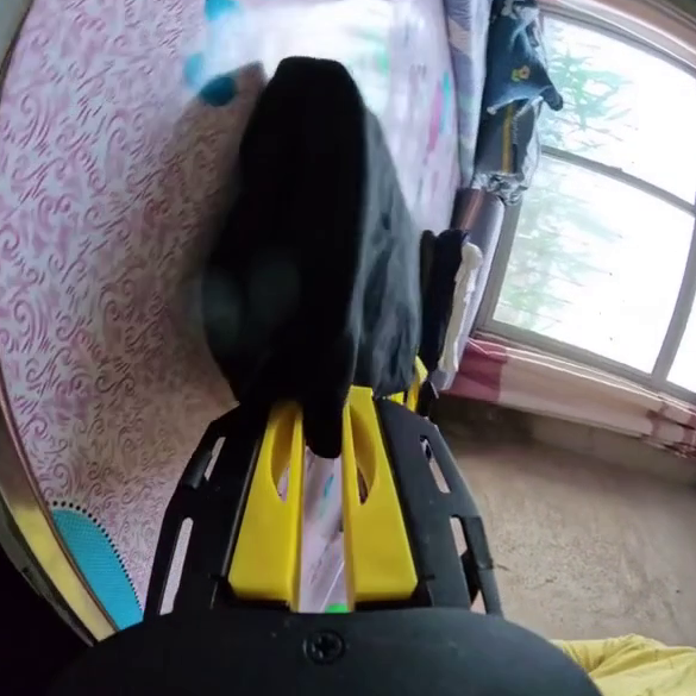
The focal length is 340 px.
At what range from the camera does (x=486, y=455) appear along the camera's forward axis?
1782mm

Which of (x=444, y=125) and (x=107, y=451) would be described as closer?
(x=107, y=451)

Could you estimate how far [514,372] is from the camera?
1755 millimetres

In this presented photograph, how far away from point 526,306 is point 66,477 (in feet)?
7.856

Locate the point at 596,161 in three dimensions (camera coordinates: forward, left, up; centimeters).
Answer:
(167.2, -160.6, 126.9)

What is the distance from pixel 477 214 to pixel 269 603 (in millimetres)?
1587

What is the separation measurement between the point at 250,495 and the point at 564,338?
2473 millimetres

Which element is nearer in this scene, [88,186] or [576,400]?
[88,186]

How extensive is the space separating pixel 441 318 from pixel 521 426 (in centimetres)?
173.9

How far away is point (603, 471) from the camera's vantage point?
5.711ft

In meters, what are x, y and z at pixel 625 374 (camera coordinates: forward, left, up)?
(1.838, -1.895, -0.116)

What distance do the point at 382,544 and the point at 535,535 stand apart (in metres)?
1.619

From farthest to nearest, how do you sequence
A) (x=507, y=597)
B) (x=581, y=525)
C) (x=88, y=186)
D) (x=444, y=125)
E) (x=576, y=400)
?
1. (x=576, y=400)
2. (x=581, y=525)
3. (x=507, y=597)
4. (x=444, y=125)
5. (x=88, y=186)

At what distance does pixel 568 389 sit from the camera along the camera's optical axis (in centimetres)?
167.0

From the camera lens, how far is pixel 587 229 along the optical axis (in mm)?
1826

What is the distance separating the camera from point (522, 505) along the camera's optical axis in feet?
4.620

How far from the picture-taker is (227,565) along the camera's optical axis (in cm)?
5.9

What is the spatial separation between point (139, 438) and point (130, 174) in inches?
4.27

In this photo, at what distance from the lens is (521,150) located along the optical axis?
3.695 feet

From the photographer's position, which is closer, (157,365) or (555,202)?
(157,365)

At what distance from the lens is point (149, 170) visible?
3.95 inches

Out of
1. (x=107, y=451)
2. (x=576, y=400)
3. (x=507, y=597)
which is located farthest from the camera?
(x=576, y=400)

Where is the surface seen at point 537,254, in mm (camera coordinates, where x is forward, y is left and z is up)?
(1979, -1231, 642)
